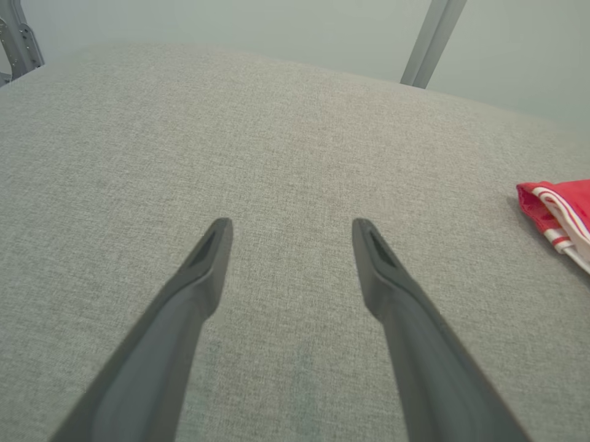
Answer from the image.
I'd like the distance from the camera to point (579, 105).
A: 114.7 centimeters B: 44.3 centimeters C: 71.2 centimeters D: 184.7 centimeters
C
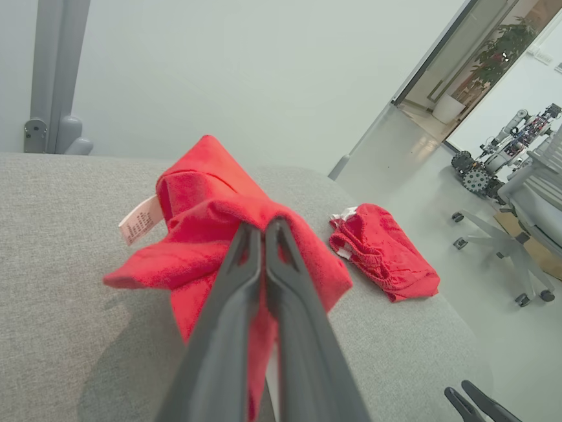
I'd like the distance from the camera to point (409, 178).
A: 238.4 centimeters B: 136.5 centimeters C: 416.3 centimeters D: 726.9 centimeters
A
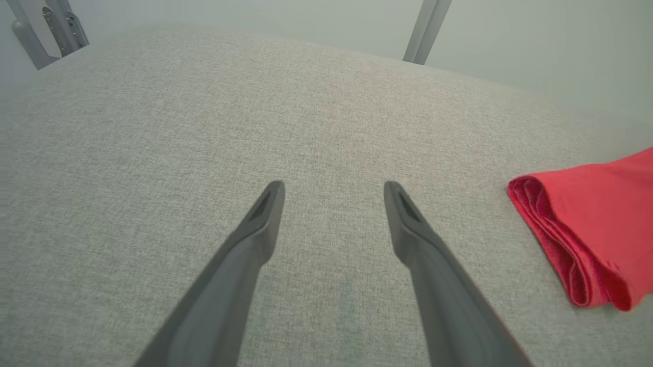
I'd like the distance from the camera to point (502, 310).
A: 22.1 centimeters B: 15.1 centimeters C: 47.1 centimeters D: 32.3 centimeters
B
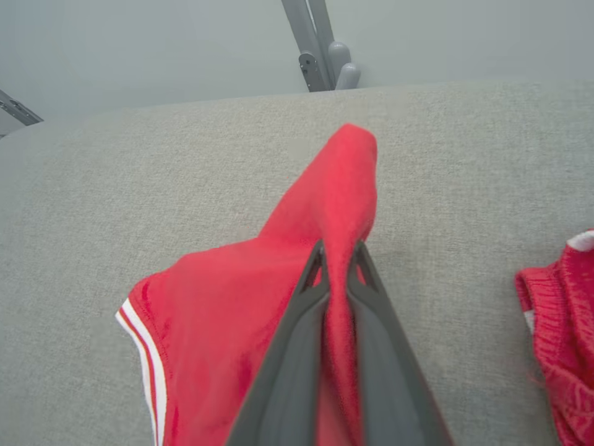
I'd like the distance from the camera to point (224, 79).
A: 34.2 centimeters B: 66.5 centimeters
B
